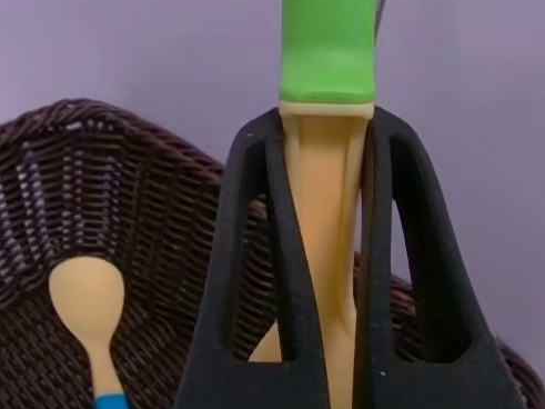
Am I right that the point at (60, 233) is closer to the camera than the point at (407, 12), or not? Write 1 for yes and 0 for no. -> 0
What's the camera's distance to the point at (351, 50), in inches? -> 4.2in
From the camera, how far is the point at (167, 162), in inches? -> 15.2in
Quick one: depth of the point at (233, 86), in inches? -> 13.9in
Where along the depth axis is the point at (169, 88), counting from the camera, in inches? -> 15.2in
If I'm looking through this camera, how far away is the point at (157, 57), in inches? -> 15.0in
Determine the distance from the point at (233, 86) to the point at (351, 50). Answer in inches. -> 9.9in
